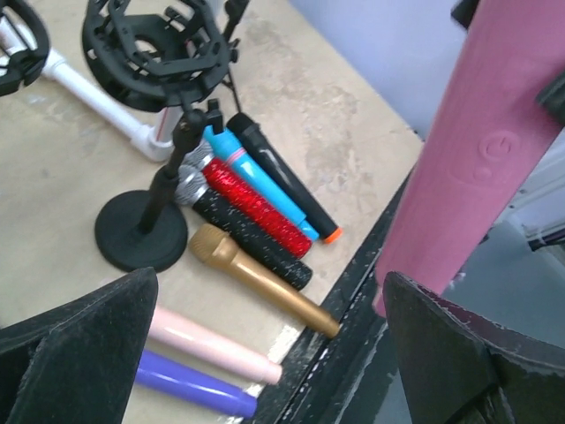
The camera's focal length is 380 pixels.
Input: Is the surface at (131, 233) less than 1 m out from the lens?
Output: yes
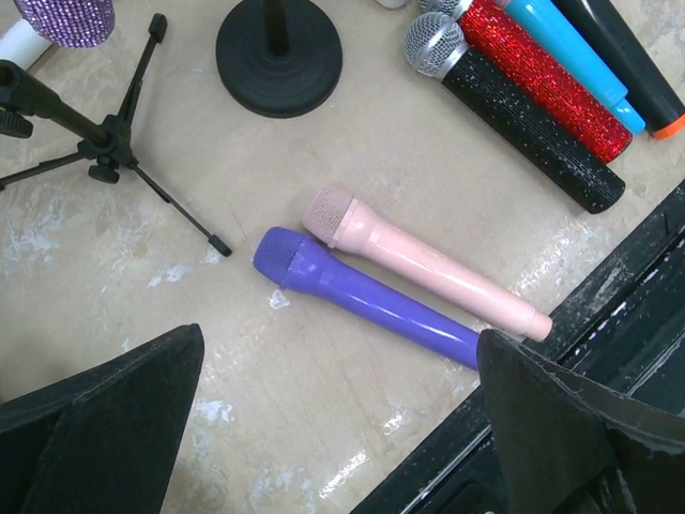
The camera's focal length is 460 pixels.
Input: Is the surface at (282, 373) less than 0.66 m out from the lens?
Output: yes
